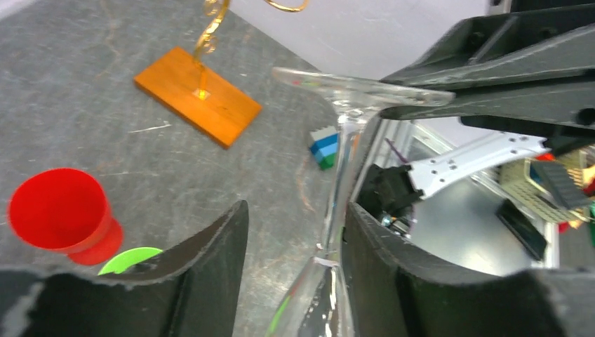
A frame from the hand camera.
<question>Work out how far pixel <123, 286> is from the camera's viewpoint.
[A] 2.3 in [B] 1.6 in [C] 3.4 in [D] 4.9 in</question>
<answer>B</answer>
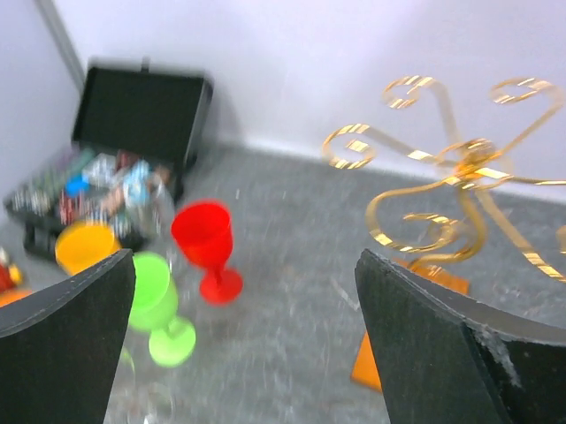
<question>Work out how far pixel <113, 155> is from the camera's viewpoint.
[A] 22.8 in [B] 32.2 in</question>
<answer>B</answer>
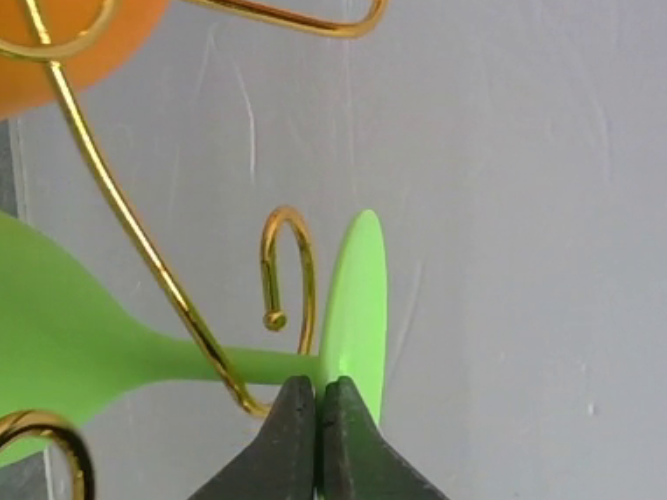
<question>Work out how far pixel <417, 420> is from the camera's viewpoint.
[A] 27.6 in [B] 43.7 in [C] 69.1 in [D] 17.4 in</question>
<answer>D</answer>
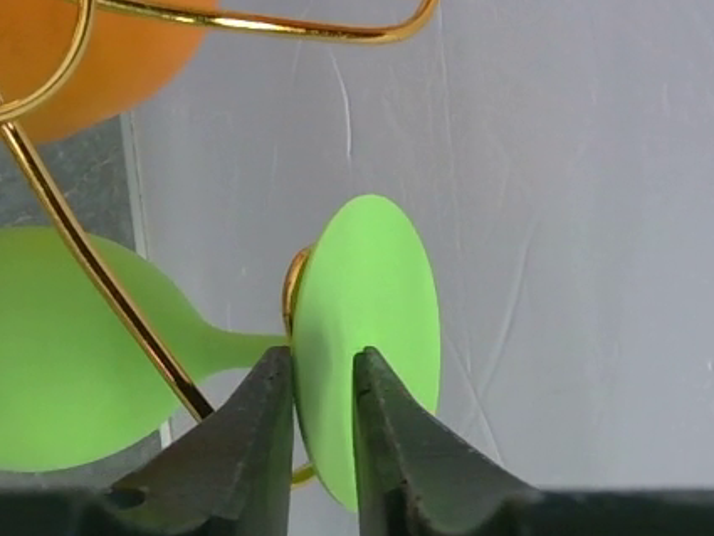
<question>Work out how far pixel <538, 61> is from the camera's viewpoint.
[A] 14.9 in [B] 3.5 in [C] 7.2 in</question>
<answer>A</answer>
